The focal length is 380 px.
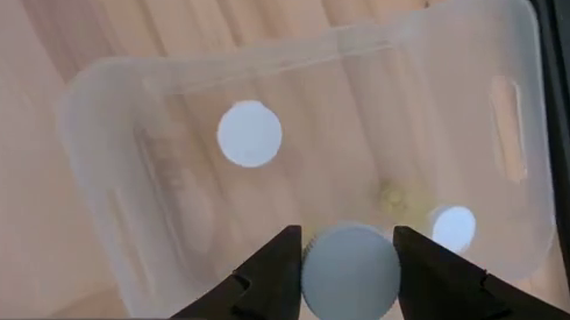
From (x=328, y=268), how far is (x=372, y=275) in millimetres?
11

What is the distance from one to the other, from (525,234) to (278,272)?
27.7cm

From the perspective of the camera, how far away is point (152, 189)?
0.22 metres

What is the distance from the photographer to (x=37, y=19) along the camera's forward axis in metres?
0.20

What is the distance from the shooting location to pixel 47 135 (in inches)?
8.04

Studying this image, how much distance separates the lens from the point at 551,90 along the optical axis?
0.24 meters

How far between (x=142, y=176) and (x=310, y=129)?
9.8 centimetres

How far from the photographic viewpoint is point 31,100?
20.1 centimetres

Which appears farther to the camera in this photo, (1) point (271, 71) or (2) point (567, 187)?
(2) point (567, 187)

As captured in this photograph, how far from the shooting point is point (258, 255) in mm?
84

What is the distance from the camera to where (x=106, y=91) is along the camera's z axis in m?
0.21

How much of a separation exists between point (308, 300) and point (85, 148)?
166 millimetres

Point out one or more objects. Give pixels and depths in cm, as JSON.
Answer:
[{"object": "grasped bottle", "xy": [351, 275], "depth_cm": 9.0}]

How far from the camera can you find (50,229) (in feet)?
0.69

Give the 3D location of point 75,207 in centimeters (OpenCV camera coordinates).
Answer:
(-11.1, 2.6, 21.1)

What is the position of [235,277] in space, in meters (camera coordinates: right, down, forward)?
(-0.009, 0.023, 0.073)

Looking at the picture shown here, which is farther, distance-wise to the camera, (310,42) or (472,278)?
(310,42)

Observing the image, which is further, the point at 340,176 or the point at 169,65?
the point at 340,176
